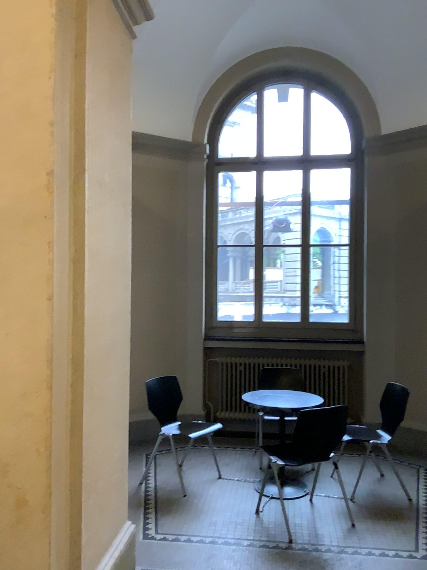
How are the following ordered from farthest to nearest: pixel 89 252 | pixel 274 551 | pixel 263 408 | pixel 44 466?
1. pixel 263 408
2. pixel 274 551
3. pixel 89 252
4. pixel 44 466

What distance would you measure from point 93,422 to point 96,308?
1.71ft

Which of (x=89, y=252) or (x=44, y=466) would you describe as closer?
(x=44, y=466)

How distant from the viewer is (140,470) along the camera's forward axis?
4.07 metres

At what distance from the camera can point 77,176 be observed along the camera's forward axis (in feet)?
6.97

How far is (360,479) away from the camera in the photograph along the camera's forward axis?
4.03m

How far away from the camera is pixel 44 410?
6.29 feet

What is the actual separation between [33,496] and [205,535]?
5.26ft

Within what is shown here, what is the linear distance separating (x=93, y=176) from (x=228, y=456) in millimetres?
3237

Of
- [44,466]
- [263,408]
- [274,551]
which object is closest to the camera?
[44,466]

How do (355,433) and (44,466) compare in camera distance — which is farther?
(355,433)

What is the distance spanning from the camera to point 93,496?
228 centimetres

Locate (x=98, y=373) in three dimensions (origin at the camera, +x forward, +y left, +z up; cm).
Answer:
(232, 54, -41)

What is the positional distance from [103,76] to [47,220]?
33.9 inches

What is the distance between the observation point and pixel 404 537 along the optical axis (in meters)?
3.15

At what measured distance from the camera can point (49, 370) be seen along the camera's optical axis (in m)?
1.93

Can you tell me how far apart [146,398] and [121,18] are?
2.98 meters

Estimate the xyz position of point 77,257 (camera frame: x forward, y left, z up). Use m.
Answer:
(2.12, 0.58, 0.12)

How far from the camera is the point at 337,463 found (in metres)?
4.38

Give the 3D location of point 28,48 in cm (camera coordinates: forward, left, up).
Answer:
(193, 72, 92)

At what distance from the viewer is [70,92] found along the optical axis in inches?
82.4

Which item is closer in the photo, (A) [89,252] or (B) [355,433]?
(A) [89,252]

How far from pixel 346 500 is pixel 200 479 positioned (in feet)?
3.83
